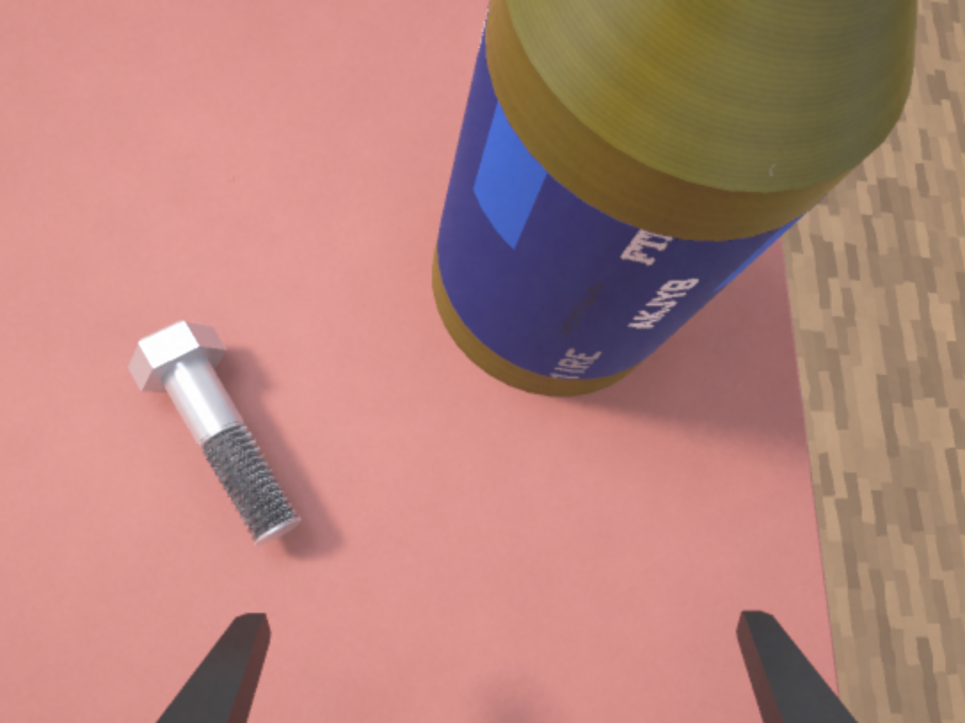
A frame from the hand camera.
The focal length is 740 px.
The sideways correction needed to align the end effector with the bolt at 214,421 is 65 millimetres to the left.
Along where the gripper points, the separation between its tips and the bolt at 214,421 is 58 millimetres.
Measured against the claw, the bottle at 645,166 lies right.
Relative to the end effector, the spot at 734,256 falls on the right.
